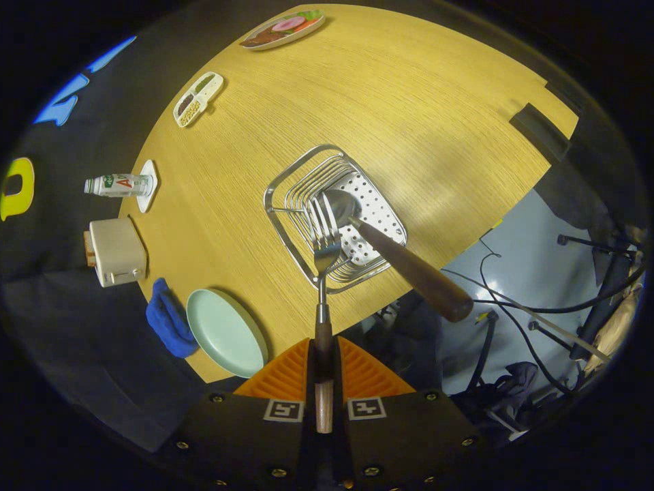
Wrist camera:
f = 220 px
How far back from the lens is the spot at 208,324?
approx. 36.7 cm
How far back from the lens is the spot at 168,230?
approx. 40.1 cm
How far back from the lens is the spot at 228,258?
approx. 32.6 cm
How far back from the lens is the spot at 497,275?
approx. 81.5 cm
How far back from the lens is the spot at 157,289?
approx. 40.4 cm
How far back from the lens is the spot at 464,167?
approx. 17.9 cm
